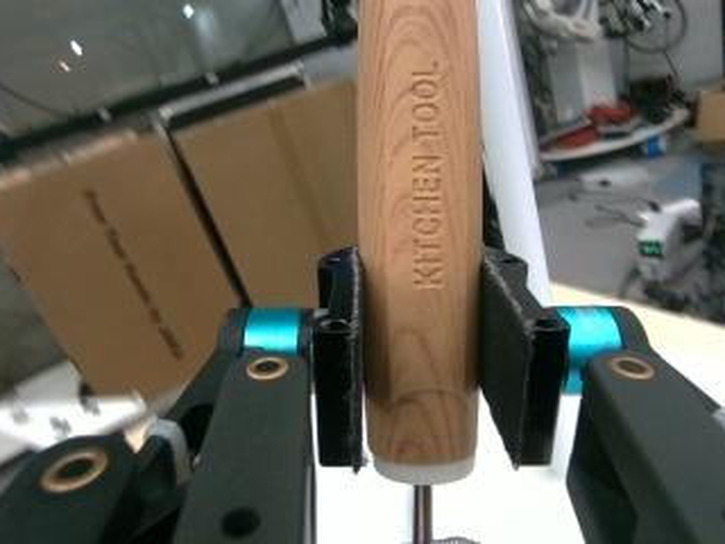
How far from the camera would you say the surface at (334, 477) is? (in cm) Reply in plain English.
Seen from the camera, the surface at (334, 477) lies at a depth of 39.7 centimetres.
Estimate the camera's range to the surface at (553, 148). (in cm) Reply in plain English.
Relative to the camera, the surface at (553, 148) sits at a depth of 278.9 centimetres.
What's the range from the camera to the surface at (372, 318)? (in cm) Reply in plain English.
In camera coordinates, the surface at (372, 318) has a depth of 9.4 centimetres.
